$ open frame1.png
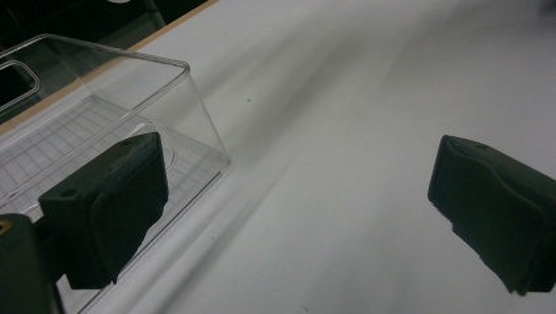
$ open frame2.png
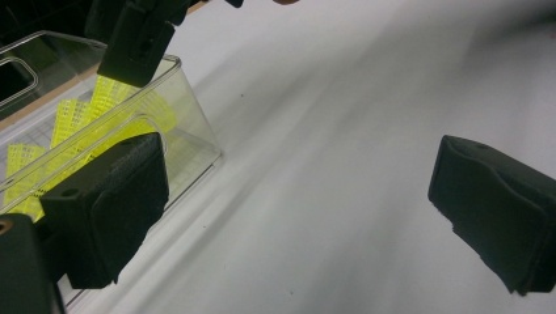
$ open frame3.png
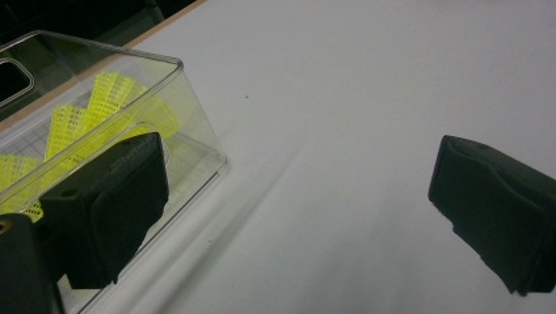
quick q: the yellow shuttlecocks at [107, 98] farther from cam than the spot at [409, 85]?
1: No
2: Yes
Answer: 1
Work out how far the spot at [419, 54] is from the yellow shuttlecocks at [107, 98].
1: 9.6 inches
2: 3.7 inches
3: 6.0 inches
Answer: 1
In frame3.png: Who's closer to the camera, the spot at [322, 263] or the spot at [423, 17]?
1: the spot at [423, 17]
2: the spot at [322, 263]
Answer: 2
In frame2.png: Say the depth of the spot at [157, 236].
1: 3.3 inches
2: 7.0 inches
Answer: 2
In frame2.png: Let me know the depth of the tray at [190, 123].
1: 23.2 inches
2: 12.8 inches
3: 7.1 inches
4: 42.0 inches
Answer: 3
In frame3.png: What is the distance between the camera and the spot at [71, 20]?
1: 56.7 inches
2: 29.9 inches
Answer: 1
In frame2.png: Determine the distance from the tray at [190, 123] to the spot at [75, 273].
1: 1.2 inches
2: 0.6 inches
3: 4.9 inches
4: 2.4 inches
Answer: 3
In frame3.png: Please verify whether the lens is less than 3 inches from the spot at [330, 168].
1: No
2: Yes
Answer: 1
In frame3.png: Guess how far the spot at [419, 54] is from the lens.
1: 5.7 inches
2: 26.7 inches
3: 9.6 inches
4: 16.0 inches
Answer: 3
